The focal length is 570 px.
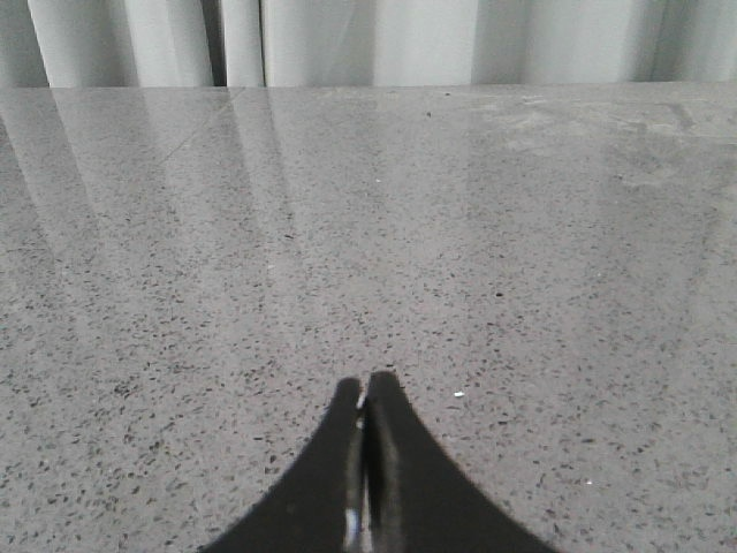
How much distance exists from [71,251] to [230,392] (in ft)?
0.530

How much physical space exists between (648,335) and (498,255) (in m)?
0.087

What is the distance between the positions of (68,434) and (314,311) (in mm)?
109

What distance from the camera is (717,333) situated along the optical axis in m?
0.243

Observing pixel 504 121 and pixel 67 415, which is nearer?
pixel 67 415

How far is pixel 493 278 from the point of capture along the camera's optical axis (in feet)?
0.936

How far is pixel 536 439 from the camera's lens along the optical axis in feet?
0.642

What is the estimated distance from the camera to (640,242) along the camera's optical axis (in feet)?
1.026

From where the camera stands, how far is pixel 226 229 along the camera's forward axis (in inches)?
13.39

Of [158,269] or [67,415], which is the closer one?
[67,415]

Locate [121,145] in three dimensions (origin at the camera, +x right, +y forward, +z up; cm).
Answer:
(-20.5, 48.1, 9.9)

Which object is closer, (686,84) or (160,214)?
(160,214)

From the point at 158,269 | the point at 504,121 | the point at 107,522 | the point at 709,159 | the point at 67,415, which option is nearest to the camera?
the point at 107,522

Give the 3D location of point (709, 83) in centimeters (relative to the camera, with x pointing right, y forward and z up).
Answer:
(36.6, 60.6, 19.0)

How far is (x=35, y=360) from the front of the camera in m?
0.240

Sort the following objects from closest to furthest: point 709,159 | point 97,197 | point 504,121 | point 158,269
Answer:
point 158,269
point 97,197
point 709,159
point 504,121

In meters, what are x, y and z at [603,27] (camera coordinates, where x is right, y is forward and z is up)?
(0.251, 0.600, 0.248)

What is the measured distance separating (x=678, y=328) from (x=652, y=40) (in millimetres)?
497

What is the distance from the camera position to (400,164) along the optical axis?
0.429m

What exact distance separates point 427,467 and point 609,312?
0.206m

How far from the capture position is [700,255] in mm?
299

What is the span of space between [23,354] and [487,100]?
470 mm

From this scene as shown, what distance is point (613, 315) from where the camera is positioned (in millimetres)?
256
